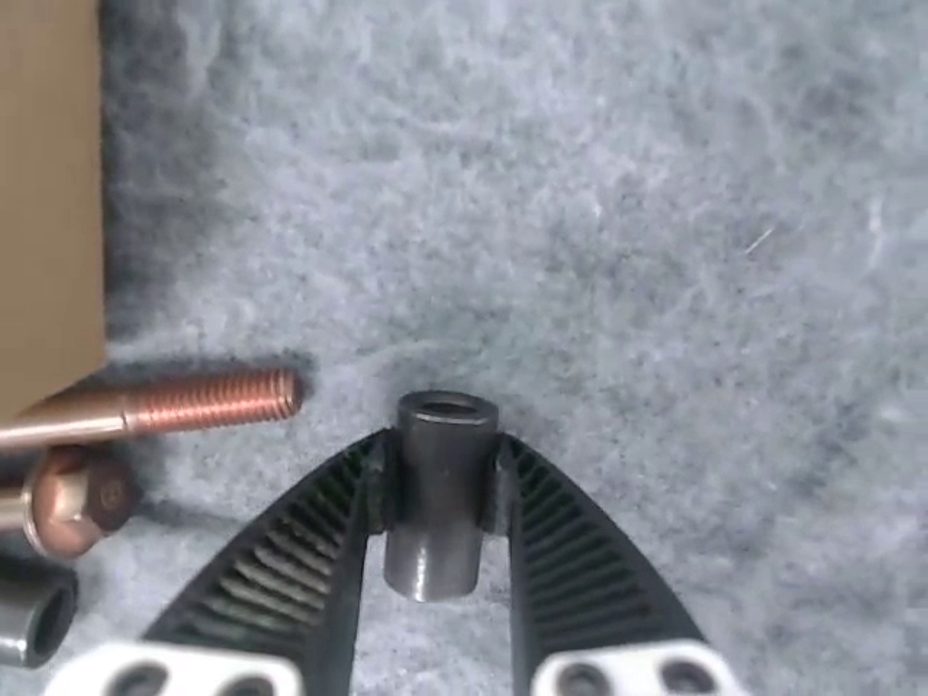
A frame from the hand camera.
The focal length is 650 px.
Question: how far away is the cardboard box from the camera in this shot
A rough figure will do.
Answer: around 4in

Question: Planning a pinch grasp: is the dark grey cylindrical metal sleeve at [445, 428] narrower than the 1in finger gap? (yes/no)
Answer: yes

